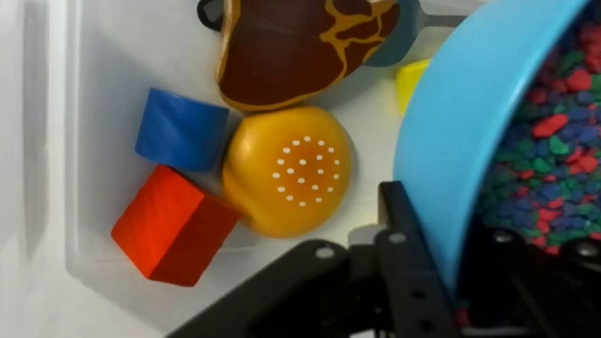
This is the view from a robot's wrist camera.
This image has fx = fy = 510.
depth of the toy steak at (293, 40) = 23.1 cm
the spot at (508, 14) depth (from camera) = 13.1 cm
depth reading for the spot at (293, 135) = 24.5 cm
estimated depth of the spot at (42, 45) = 21.3 cm
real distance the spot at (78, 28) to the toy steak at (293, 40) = 9.0 cm
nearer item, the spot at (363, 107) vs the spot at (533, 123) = the spot at (533, 123)
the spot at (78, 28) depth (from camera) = 21.7 cm
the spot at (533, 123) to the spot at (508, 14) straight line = 5.7 cm
